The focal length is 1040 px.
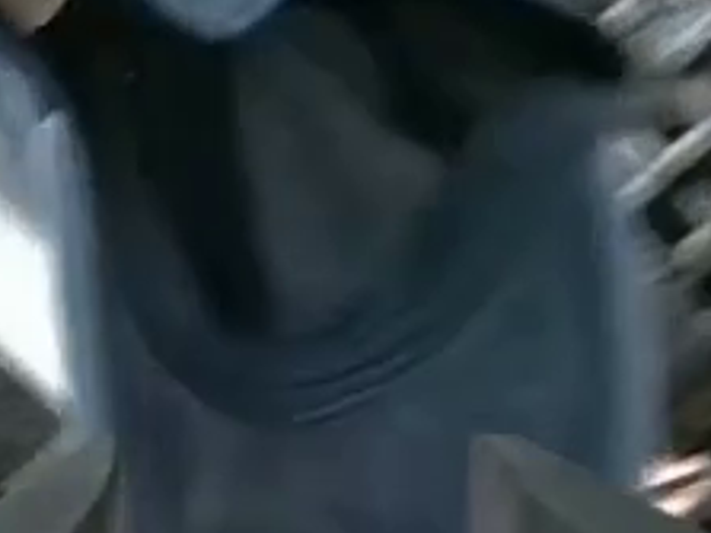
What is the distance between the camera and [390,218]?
0.893 ft

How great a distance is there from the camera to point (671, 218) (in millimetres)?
2281

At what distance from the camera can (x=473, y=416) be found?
0.25 m

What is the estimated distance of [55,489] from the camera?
0.279ft
